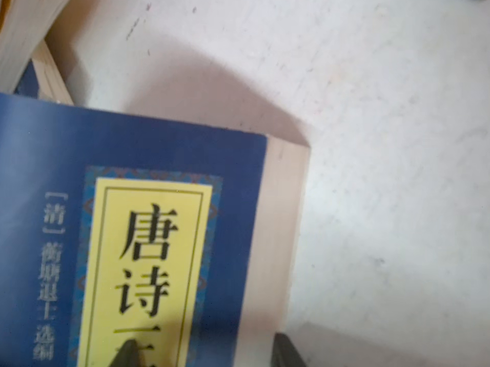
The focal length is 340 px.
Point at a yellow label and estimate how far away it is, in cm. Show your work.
Position in the image: (148, 216)
Opposite edges: (82, 315), (190, 327)
Size in the image = sqrt((190 - 82)^2 + (327 - 315)^2) = 109 px
Actual size ≈ 2.6 cm
Depth = focal length * actual size / size in the image = 340 * 2.6 / 109 = 8.1 cm
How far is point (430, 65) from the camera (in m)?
0.089
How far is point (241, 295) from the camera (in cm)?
9.2
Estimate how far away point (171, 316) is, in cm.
8.6
